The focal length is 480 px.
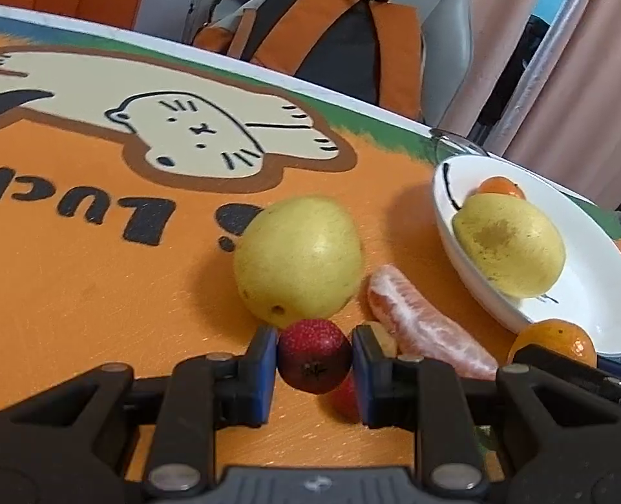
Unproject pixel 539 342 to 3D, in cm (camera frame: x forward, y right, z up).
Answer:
(18.0, 9.4, -3.9)

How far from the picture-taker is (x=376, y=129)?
0.45m

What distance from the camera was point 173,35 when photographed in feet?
3.21

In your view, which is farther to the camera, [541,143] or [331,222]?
[541,143]

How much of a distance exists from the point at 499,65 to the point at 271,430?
159.8 cm

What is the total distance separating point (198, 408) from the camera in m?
0.08

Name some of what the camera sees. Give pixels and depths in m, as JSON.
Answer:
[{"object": "small red fruit", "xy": [315, 354], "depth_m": 0.130}]

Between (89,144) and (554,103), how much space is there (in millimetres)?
1666

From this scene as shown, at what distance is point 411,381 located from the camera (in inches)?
4.31

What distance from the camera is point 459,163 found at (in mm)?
363

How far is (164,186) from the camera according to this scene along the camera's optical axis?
29.0 cm

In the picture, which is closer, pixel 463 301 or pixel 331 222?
pixel 331 222

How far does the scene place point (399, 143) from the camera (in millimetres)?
442

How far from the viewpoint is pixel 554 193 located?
397mm

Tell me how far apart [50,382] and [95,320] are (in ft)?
0.13

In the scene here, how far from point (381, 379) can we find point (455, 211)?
0.772 feet

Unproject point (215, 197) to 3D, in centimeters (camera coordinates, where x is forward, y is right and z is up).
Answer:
(29.9, -6.0, 3.4)

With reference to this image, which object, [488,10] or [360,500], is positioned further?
[488,10]
